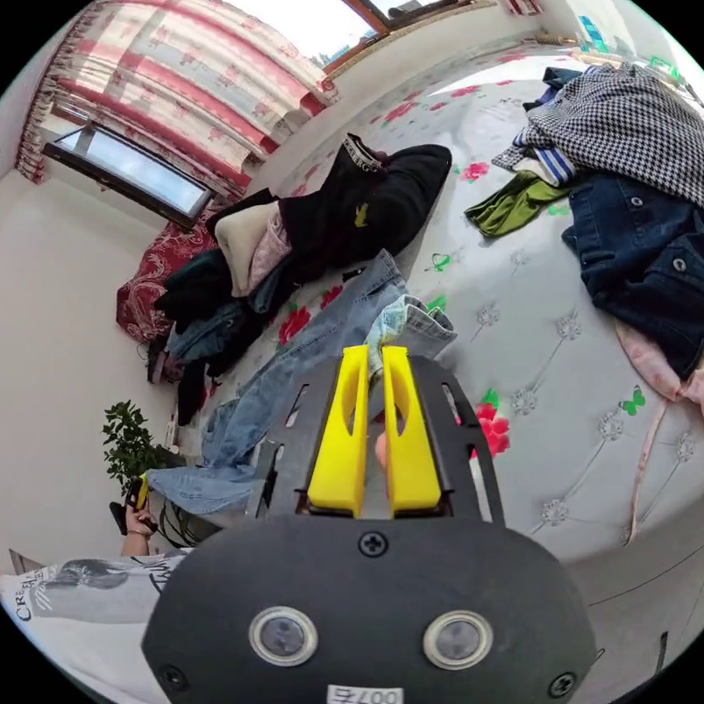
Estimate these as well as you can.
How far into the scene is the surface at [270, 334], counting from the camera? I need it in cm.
81.9
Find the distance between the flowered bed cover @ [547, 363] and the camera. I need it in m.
0.263
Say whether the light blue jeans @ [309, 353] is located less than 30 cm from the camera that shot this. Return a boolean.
false
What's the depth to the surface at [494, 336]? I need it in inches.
12.8
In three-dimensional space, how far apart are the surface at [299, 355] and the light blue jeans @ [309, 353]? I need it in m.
0.033
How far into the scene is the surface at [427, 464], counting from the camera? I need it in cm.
6.6
